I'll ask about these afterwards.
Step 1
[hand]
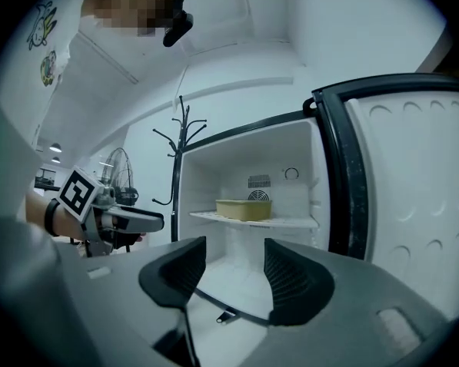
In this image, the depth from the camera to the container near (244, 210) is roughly 256 mm.
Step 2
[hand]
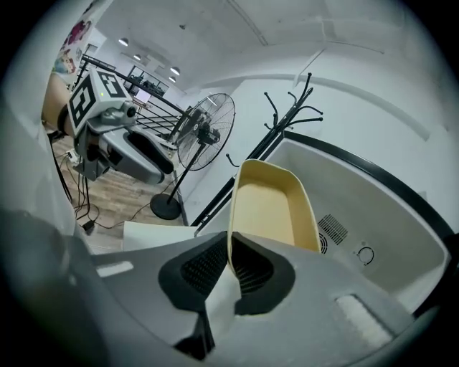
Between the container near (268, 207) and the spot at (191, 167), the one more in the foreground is the container near (268, 207).
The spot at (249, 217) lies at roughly 151 mm from the camera.
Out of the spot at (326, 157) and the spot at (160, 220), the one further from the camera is the spot at (160, 220).
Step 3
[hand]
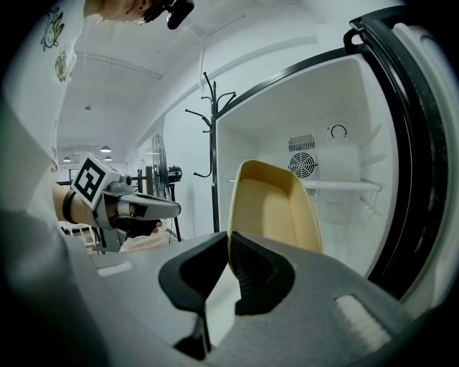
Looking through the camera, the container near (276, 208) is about 164 mm away.
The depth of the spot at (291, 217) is 160 mm.
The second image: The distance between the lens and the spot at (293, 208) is 161 mm.
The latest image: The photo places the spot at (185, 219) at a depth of 1323 mm.
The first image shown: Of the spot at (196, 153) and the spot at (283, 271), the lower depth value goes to the spot at (283, 271).
